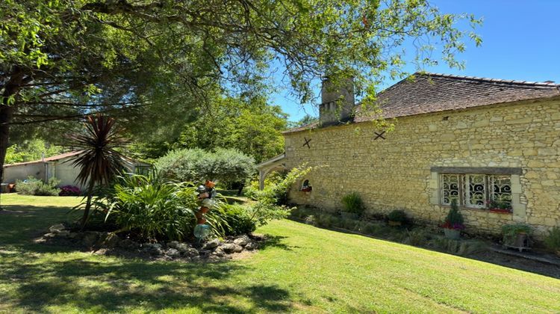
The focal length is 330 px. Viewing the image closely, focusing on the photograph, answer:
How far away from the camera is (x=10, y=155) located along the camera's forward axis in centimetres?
3194

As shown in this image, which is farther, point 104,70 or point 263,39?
point 104,70

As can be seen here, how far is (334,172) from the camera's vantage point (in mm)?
15367

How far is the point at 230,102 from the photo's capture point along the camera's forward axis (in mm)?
9047

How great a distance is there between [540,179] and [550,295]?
4986 mm

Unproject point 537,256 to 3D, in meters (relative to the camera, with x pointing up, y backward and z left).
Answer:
(-2.57, -8.52, -6.66)

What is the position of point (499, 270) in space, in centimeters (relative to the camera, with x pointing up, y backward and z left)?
(-247, -719, -479)

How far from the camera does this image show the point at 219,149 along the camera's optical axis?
22.3 metres

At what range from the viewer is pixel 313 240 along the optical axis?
8297 millimetres

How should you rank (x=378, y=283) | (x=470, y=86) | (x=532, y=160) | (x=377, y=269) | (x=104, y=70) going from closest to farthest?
1. (x=378, y=283)
2. (x=377, y=269)
3. (x=104, y=70)
4. (x=532, y=160)
5. (x=470, y=86)

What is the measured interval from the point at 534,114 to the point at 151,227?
1026 cm

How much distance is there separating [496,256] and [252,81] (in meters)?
8.01

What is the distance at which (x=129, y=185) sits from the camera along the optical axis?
276 inches

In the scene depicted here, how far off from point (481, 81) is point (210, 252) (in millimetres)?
11003

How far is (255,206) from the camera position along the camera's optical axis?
7.93 metres

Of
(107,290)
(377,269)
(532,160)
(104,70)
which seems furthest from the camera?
(532,160)

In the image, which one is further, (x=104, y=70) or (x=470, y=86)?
(x=470, y=86)

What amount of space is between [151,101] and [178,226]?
371cm

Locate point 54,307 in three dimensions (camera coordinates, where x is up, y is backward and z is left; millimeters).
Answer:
(-1465, -3211, 2199)

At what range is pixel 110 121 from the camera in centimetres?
728

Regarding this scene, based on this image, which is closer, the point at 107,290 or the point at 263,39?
the point at 107,290

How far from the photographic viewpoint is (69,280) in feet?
13.3

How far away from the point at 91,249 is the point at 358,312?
4837 millimetres
